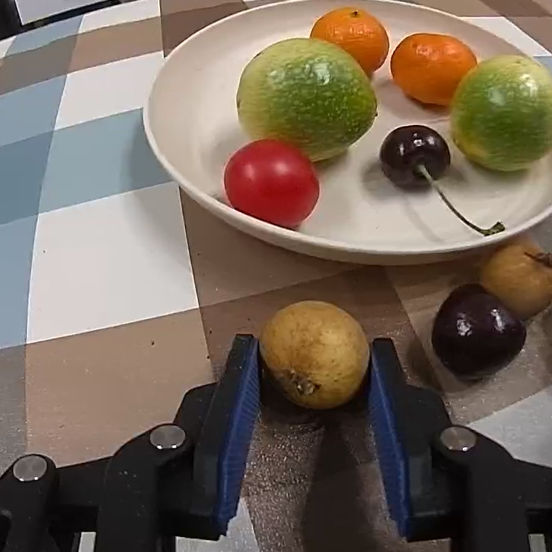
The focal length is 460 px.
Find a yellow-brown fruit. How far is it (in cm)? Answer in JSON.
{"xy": [316, 353], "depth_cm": 10.8}
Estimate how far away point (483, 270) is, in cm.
13.9
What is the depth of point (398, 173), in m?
0.169
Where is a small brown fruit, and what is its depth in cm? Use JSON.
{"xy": [518, 271], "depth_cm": 13.1}
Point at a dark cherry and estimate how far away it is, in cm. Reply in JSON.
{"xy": [477, 331], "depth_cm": 12.0}
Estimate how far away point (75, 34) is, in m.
0.294
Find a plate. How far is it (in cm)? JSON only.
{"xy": [362, 201], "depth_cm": 17.6}
